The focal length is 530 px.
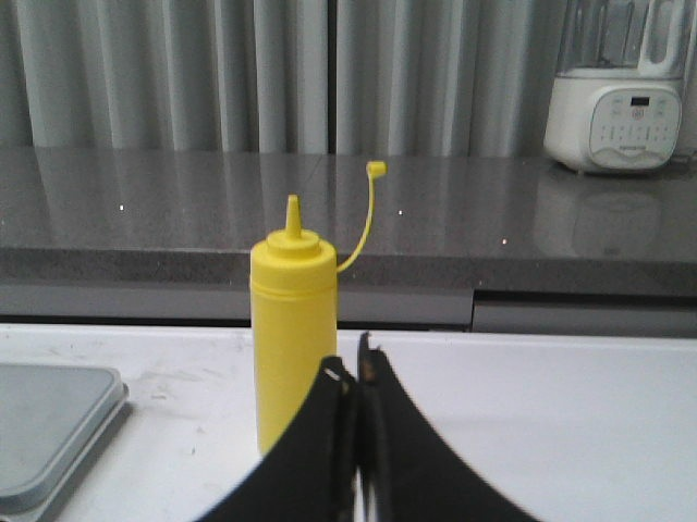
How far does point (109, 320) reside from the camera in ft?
2.07

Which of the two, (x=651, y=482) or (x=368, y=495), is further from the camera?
(x=651, y=482)

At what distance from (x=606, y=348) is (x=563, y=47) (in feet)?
2.42

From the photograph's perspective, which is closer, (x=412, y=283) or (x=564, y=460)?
(x=564, y=460)

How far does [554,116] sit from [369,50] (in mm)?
396

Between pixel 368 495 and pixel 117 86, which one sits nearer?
pixel 368 495

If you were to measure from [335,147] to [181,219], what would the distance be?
55.5 centimetres

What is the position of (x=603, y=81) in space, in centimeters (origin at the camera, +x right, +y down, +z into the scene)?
(42.6, -27.6, 89.1)

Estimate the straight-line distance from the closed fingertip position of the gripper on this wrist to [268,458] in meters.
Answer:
0.04

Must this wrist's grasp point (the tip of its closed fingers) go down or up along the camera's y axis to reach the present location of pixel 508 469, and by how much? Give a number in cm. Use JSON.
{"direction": "down", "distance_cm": 13.6}

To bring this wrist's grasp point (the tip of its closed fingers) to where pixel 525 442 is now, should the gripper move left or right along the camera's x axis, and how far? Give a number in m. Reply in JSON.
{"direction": "right", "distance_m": 0.144}

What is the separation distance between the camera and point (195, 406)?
0.48 meters

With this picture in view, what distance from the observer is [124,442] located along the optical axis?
43.4 centimetres

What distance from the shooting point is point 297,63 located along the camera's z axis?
1.13 m

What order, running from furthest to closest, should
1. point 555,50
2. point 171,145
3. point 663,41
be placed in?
1. point 171,145
2. point 555,50
3. point 663,41

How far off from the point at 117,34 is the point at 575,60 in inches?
36.61

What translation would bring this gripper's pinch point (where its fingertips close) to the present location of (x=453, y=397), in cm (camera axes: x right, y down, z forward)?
(9.7, 10.5, 37.9)

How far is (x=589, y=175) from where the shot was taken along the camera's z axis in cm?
96.1

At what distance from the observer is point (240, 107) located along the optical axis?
116.3 cm

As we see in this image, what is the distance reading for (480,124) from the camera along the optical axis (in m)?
1.17

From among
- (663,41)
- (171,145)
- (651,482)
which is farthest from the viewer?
(171,145)

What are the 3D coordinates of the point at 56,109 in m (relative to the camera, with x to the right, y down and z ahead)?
(-0.624, -0.300, 1.167)

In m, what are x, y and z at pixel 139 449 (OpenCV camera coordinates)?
(-0.162, 0.159, 0.426)

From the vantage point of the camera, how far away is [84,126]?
1210mm

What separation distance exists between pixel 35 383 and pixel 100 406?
68mm

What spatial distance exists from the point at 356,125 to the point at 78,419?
0.88 metres

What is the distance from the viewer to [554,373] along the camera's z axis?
1.746 ft
